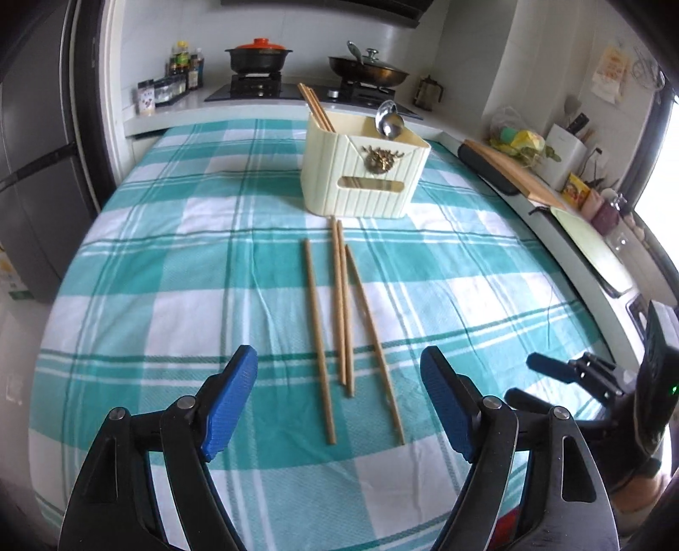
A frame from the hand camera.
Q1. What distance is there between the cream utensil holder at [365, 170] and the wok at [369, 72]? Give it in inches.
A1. 27.9 inches

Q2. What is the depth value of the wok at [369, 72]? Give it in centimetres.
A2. 70.1 centimetres

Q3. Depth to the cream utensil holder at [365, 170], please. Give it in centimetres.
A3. 31.6 centimetres

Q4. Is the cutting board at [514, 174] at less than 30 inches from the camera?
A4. Yes

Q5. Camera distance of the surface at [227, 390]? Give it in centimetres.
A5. 8.2 centimetres

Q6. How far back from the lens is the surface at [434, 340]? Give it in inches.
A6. 10.2 inches

